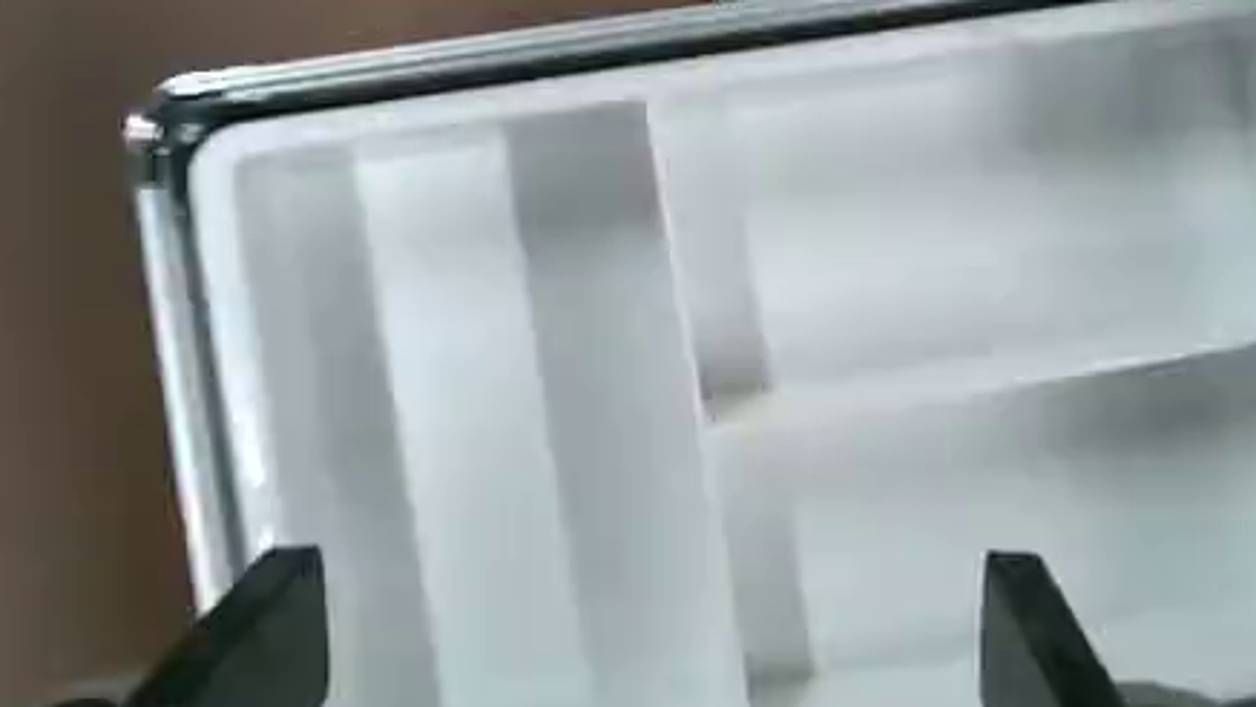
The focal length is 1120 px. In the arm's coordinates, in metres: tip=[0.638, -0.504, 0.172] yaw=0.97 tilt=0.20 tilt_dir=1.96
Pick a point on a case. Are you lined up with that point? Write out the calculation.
Case: at (653, 352)
Where the gripper would land: (646, 460)
Offset right in the picture: about 0.001 m
Offset up in the picture: about 0.023 m
Picture right, in the arm's axes = (cos(yaw), sin(yaw)) = (cos(0.97), sin(0.97)) = (0.565, 0.825)
Picture up, in the arm's axes = (-sin(yaw), cos(yaw)) = (-0.825, 0.565)
Move = offset right * picture right + offset up * picture up = 0.001 * (0.565, 0.825) + 0.023 * (-0.825, 0.565) = (-0.018, 0.014) m
Target = tip + move = (0.638, -0.504) + (-0.018, 0.014) = (0.620, -0.490) m
Distance to move = sqrt((-0.018)^2 + 0.014^2) = 0.023 m
Lined up (within 0.02 m)? 0.023 >= 0.02, so no
